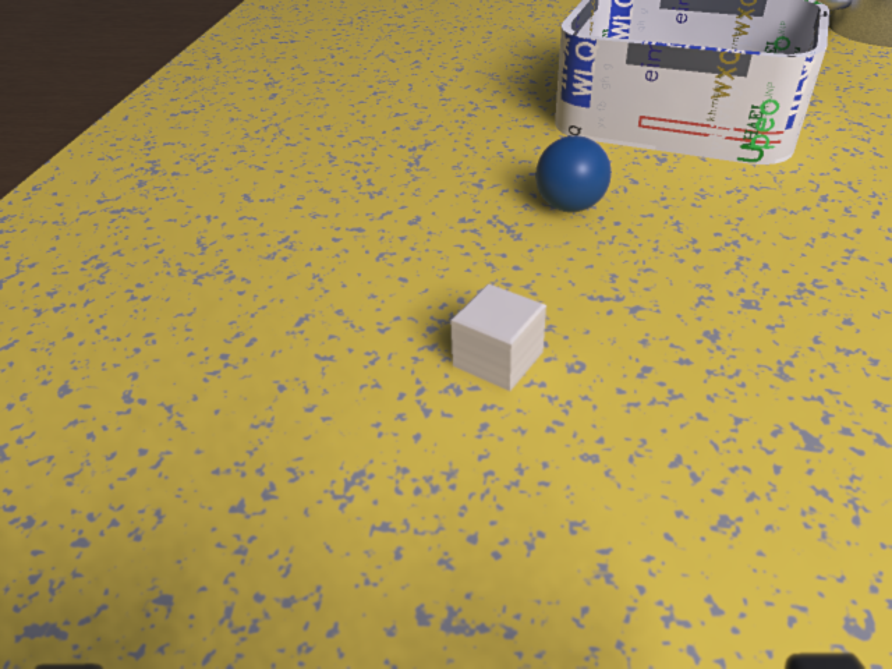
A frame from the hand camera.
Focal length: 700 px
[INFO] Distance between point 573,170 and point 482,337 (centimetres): 10.5 cm
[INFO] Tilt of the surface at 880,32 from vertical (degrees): 0°
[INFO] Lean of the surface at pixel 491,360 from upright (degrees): 0°
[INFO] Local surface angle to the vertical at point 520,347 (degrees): 0°
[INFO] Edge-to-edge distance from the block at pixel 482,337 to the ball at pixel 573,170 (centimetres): 7.7 cm
